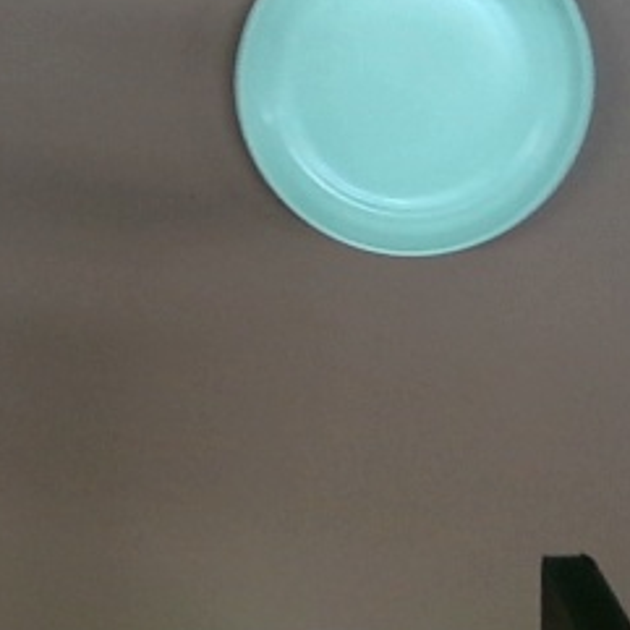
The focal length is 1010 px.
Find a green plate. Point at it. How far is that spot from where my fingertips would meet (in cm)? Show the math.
Where the fingertips would meet: pixel (254, 546), depth ≈ 15.5 cm
Green plate: pixel (414, 56), depth ≈ 57.6 cm
Forward = object depth − fingertip depth = 57.6 − 15.5 = 42.1 cm
Right of the fingertips ≈ 6.5 cm
Down from the fingertips ≈ -13.6 cm
Distance = √(forward² + right² + down²) = √(42.1² + 6.5² + (-13.6)²) = 44.7 cm
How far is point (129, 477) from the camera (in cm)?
67.7
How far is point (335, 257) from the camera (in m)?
0.622
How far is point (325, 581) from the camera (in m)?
0.690
